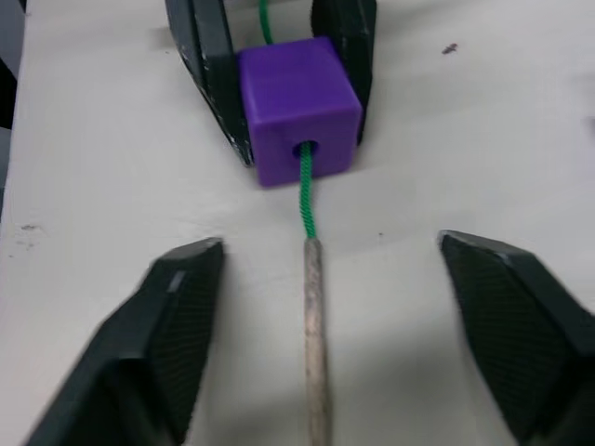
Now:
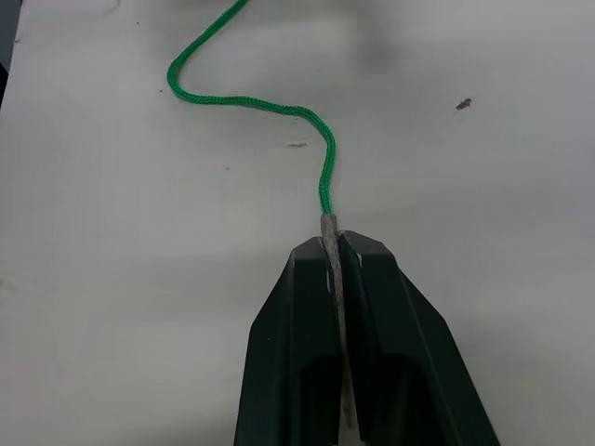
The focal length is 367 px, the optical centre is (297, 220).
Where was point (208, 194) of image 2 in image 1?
[214, 142]
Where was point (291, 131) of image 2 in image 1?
hidden
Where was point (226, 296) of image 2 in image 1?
[234, 227]
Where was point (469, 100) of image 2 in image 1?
[455, 45]
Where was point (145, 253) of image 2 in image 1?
[159, 195]
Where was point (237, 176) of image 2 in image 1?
hidden
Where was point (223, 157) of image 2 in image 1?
hidden
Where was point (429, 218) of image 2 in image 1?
[418, 153]
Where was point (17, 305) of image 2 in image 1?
[48, 244]
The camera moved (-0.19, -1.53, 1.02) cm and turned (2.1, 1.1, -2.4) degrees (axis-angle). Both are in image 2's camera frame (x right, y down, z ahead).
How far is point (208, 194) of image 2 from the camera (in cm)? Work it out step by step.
Match in image 1: (214, 142)
Lens distortion: small
With the camera's turn undone = (214, 142) rotated by (-2.1, -1.1, 2.4) degrees = (210, 152)
Shift in y = 152 − 194 = -42 px
Pixels from centre = 152 − 220 = -68 px
Depth = (focal length × move down − pixels from centre × move ahead) / shift = (367 × (-1.53) − (-68) × 1.02) / (-42) = (-561.51 − (-69.36)) / (-42) = -492.15 / (-42) = 11.7 cm
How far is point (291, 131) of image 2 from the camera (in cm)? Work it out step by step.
Match in image 1: hidden, so can't triangulate
Depth by eye ≈ 12.7 cm
